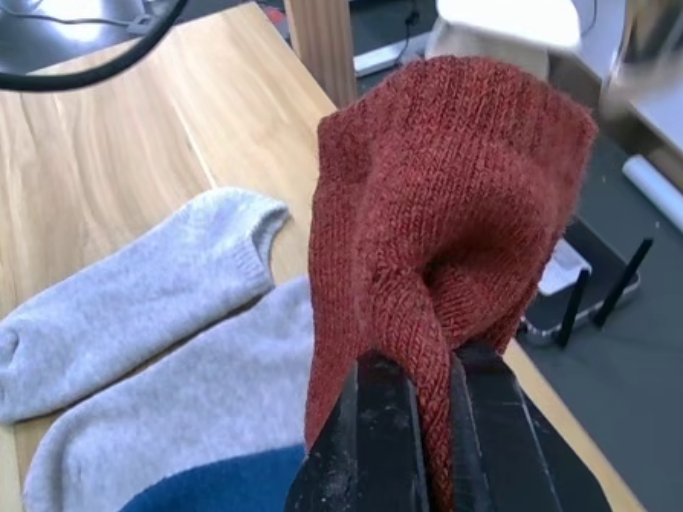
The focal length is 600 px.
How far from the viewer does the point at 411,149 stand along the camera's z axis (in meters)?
0.096

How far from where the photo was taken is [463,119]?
9.6 centimetres

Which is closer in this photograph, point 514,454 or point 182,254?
point 514,454

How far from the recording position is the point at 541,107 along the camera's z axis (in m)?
0.097

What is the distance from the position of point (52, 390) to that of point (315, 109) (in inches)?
9.67

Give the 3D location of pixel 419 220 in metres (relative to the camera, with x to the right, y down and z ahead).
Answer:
(0.012, -0.005, 0.092)

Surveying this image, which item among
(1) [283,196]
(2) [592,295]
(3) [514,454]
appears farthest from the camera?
(2) [592,295]

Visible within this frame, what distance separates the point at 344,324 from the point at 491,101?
4.3 centimetres

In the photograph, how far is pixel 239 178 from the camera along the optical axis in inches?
15.06

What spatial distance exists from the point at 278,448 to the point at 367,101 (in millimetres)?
181

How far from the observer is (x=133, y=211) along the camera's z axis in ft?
1.234

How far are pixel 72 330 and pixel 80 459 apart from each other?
0.073 m

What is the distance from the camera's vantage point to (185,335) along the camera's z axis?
0.300m

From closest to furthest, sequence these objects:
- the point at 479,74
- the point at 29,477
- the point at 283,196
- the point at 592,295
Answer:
the point at 479,74
the point at 29,477
the point at 283,196
the point at 592,295

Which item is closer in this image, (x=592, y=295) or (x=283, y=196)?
(x=283, y=196)

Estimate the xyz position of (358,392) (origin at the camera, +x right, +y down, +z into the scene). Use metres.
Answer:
(0.002, 0.017, 0.073)

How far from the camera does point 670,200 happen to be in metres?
1.080

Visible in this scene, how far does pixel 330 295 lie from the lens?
103 mm

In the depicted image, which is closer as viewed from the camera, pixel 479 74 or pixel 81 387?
pixel 479 74

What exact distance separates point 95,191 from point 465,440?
0.374 metres

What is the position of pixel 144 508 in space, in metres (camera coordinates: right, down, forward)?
(-0.074, 0.095, 0.221)

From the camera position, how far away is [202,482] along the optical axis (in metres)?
0.237

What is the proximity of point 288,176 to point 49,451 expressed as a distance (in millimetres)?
203
